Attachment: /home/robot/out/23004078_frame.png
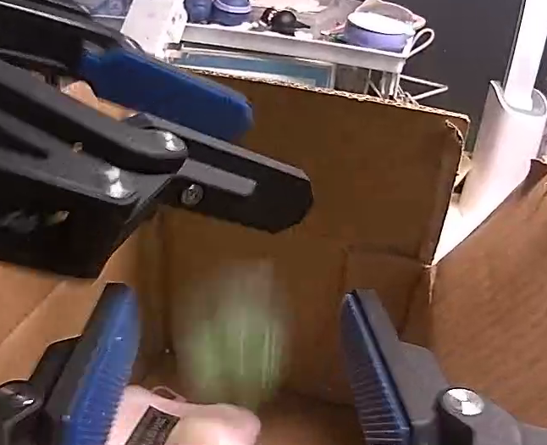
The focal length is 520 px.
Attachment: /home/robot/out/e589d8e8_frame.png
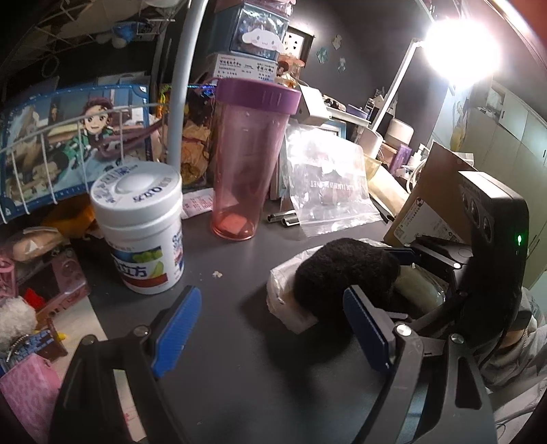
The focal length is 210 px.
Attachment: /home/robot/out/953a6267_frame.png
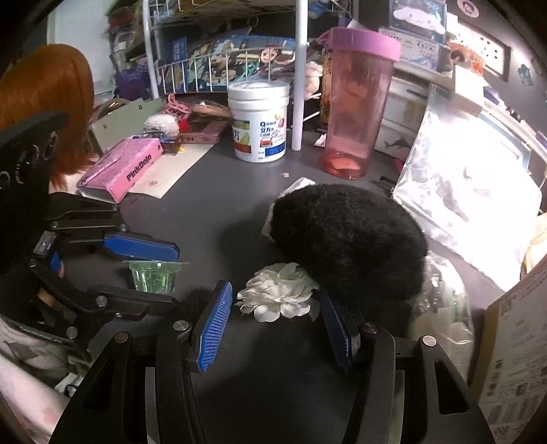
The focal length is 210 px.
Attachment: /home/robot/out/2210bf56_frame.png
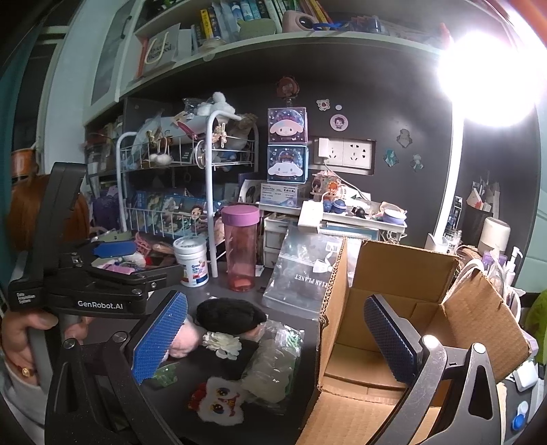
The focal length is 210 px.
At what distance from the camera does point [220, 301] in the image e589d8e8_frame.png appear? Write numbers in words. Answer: Seventeen centimetres
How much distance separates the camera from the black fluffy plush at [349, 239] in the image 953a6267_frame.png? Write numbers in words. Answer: Nine centimetres
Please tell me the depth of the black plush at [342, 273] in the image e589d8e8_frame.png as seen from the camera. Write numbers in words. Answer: Fifteen centimetres
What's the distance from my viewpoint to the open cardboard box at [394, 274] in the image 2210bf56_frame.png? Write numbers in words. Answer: Twenty-two centimetres
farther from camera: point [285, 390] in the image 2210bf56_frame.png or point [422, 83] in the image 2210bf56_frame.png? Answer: Point [422, 83] in the image 2210bf56_frame.png
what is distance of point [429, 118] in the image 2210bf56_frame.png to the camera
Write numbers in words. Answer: Forty centimetres
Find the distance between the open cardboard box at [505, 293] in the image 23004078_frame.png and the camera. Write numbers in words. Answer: Sixteen centimetres
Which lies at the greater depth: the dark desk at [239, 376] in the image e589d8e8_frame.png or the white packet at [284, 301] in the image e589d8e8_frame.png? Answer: The white packet
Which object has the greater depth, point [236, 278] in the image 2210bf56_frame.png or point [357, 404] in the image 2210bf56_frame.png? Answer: Point [236, 278] in the image 2210bf56_frame.png
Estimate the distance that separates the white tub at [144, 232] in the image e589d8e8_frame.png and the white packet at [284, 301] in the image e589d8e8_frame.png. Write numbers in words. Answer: Twelve centimetres
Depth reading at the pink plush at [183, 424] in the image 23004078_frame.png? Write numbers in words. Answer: Twenty-two centimetres
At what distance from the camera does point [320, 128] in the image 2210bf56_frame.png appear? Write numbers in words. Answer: Fifty-three centimetres
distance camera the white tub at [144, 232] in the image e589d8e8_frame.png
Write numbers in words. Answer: Twelve centimetres
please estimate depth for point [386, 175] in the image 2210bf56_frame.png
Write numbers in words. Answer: Fifty-one centimetres
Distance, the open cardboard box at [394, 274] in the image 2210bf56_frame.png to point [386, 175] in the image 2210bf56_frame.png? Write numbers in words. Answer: Thirty-nine centimetres
